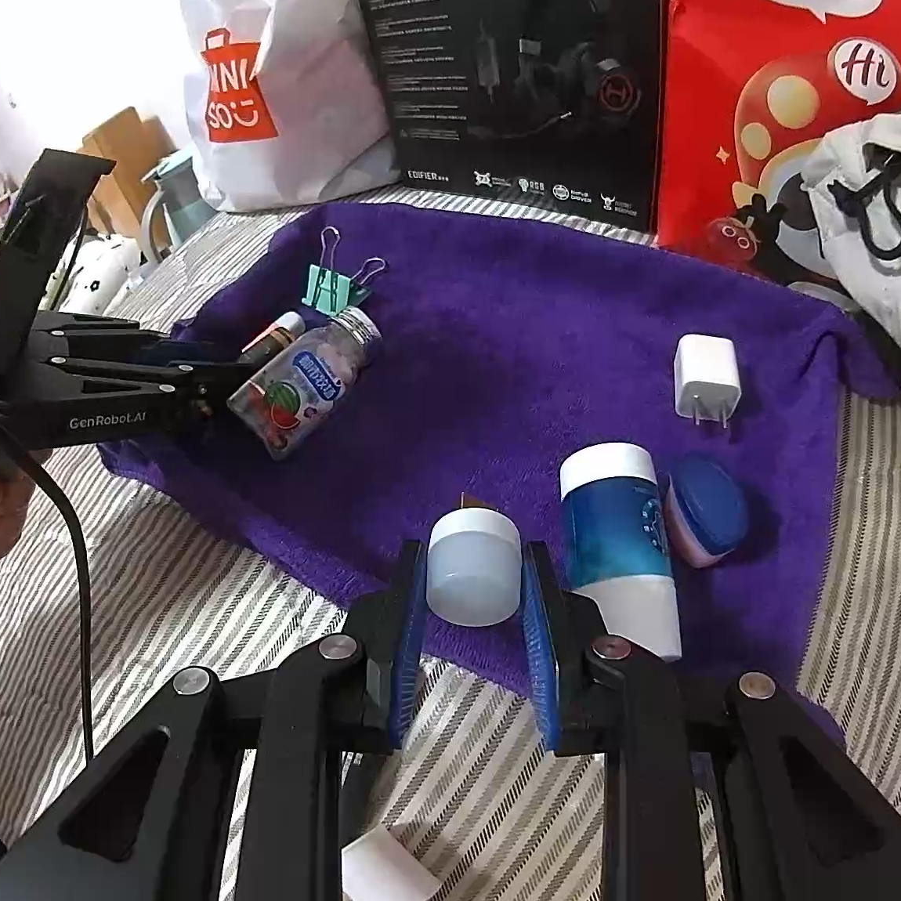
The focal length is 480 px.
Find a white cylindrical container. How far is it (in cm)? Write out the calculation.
Position in the image: (475, 544)
Edges: (474, 508), (474, 626)
Apparent size = 626 - 508 = 118 px
Physical size ~ 2.8 cm
Depth = focal length * physical size / apparent size = 480 * 2.8 / 118 = 11.4 cm
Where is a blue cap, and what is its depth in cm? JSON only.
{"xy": [710, 498], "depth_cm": 14.6}
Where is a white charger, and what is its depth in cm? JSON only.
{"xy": [706, 367], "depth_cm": 18.7}
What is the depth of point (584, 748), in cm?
6.5
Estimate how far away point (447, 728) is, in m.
0.150
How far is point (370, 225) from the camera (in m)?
0.292
